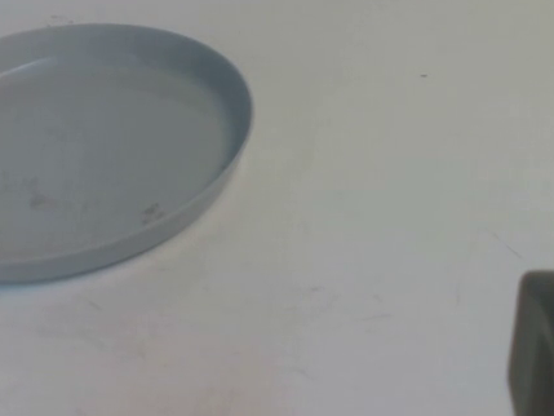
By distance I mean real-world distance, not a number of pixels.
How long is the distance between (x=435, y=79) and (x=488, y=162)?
69 mm

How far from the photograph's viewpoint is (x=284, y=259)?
0.314 m

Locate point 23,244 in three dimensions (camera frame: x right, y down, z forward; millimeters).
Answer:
(-103, 15, 321)

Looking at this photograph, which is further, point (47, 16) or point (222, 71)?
point (47, 16)

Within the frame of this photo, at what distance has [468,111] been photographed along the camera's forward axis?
14.99 inches

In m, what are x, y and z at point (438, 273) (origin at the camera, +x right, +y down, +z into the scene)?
(0.063, 0.025, 0.304)

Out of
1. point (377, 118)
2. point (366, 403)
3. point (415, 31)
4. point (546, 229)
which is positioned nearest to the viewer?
point (366, 403)

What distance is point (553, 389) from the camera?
0.310 ft

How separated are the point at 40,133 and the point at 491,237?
0.694 ft

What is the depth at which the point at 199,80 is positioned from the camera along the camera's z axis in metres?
0.390

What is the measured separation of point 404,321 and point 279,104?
147mm

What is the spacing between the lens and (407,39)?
0.432 meters

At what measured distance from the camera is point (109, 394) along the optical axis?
0.271m

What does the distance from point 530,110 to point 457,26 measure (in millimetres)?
85

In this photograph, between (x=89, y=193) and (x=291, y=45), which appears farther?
(x=291, y=45)

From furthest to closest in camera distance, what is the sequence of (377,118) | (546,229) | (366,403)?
(377,118), (546,229), (366,403)

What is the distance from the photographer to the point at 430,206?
0.333 metres

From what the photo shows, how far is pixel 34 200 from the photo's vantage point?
33.9cm

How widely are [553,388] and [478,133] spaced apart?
11.25 inches

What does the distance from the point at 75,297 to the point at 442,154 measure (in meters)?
0.173

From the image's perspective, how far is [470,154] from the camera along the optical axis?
357mm

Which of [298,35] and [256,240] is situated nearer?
[256,240]

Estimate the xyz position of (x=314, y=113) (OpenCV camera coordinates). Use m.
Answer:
(0.018, -0.047, 0.385)
